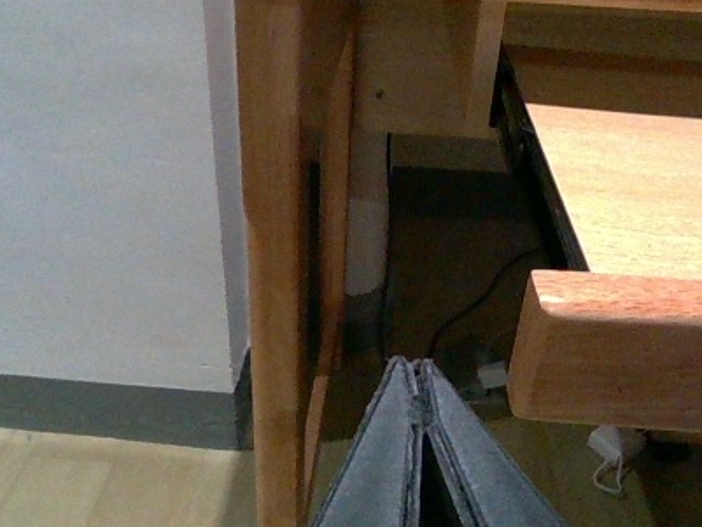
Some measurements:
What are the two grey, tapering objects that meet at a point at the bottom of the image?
Gripper fingers

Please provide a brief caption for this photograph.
Gripper before an open wooden drawer

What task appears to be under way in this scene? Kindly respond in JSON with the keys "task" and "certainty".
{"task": "opening or closing a desk drawer", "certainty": "moderate"}

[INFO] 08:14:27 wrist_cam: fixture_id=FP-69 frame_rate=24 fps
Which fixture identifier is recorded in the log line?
The recorded fixture identifier is FP-69.

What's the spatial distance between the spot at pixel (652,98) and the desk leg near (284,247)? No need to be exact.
Approx. 0.24 metres

